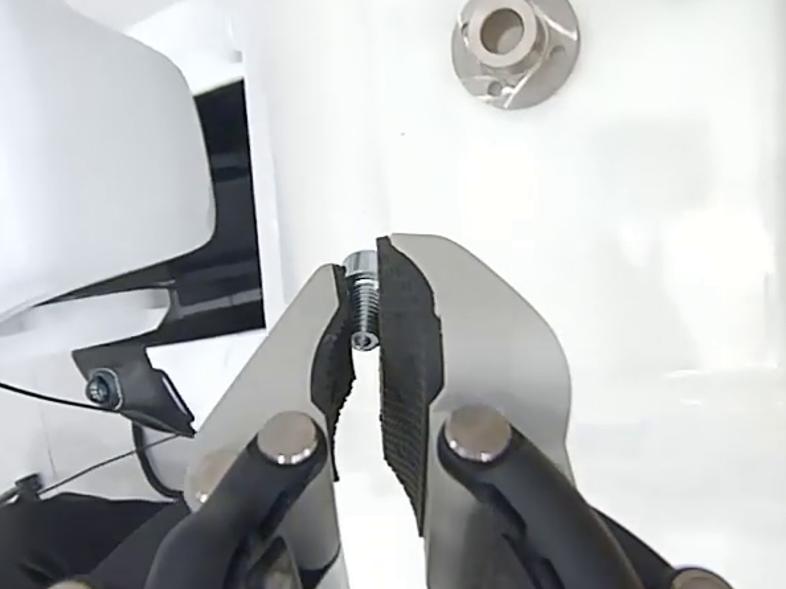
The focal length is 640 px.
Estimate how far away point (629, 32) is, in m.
0.261
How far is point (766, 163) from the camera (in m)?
0.246
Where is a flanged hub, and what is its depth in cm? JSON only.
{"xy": [548, 49], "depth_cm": 25.9}
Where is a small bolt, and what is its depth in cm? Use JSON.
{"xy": [359, 294], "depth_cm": 12.7}
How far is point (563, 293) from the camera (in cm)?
28.6
